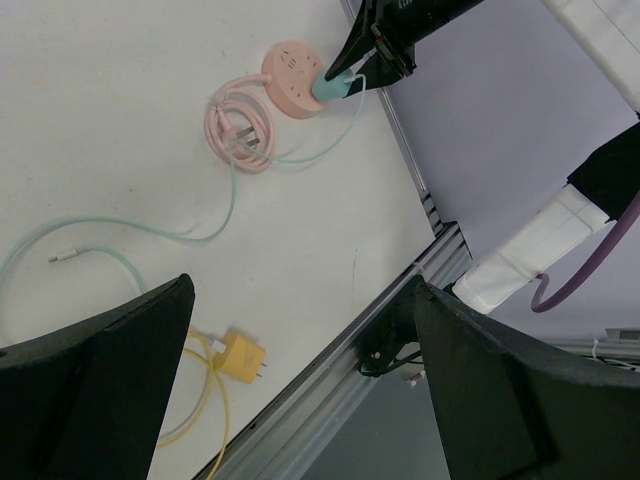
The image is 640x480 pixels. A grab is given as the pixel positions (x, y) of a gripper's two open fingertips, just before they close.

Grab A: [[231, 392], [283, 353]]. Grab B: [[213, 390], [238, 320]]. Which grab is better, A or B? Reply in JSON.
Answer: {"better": "B", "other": "slips"}

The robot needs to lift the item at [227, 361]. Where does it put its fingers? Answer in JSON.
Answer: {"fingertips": [[223, 388], [235, 323]]}

